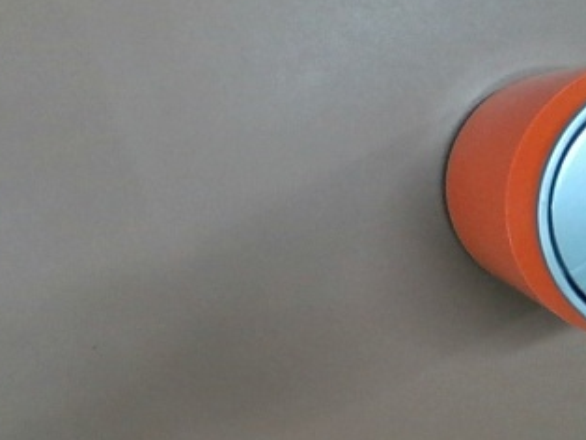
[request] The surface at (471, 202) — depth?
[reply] 53.7 cm
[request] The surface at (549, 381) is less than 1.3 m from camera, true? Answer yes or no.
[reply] yes
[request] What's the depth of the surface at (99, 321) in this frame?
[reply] 63.1 cm
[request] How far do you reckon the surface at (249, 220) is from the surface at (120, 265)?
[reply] 12.0 cm
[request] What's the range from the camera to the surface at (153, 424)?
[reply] 64.4 cm
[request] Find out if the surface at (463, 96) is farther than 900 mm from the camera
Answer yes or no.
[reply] no
